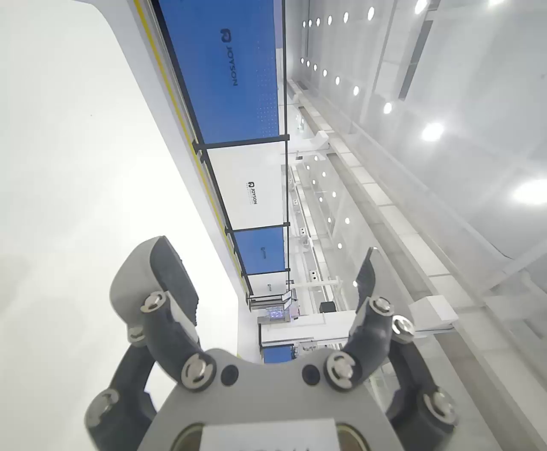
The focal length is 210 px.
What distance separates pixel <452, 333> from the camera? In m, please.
2.51 m
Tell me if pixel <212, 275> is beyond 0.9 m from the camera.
Nope
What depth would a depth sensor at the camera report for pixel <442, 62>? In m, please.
2.36 m
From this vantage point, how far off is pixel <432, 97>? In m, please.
2.60 m
